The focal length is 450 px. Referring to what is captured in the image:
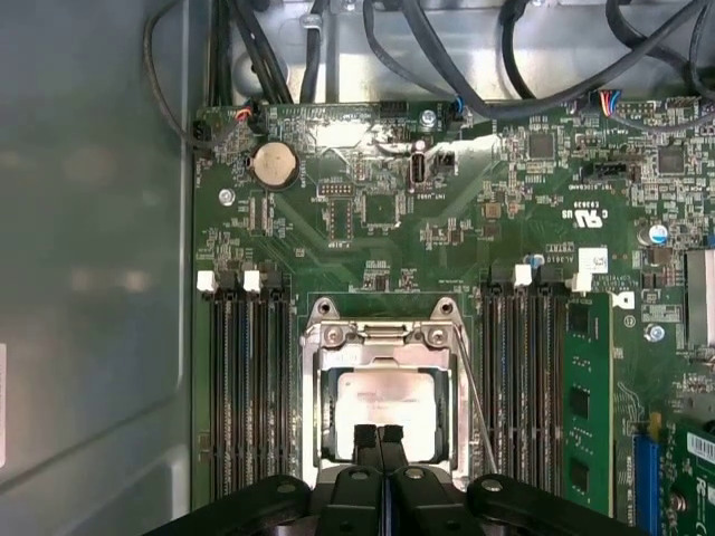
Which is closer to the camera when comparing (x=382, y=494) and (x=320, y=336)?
(x=382, y=494)

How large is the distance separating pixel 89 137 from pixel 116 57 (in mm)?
35

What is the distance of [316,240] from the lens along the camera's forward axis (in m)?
0.21

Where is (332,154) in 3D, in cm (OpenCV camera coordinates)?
(-1.0, -5.5, 20.7)

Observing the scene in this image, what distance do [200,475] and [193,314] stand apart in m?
0.07

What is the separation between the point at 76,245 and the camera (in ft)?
0.43

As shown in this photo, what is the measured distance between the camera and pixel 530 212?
201 mm

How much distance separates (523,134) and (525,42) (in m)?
0.05

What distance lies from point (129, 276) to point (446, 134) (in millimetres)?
147

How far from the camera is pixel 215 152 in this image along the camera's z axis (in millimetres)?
210

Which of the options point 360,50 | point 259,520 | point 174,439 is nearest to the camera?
point 259,520

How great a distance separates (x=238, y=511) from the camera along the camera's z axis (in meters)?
0.09

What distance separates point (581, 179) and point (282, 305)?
0.15 meters

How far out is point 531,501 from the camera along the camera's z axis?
99 millimetres

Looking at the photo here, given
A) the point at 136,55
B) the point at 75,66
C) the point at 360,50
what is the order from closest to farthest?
1. the point at 75,66
2. the point at 136,55
3. the point at 360,50

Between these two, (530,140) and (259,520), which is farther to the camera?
(530,140)

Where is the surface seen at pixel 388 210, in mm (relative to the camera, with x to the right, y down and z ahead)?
(15, -29, 205)

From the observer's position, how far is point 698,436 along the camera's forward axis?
163 mm

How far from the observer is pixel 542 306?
0.639 ft

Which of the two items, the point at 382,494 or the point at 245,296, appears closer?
the point at 382,494

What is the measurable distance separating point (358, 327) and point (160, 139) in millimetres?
116

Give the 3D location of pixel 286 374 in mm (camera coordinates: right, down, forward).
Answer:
(-31, 46, 203)

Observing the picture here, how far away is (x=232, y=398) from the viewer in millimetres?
204
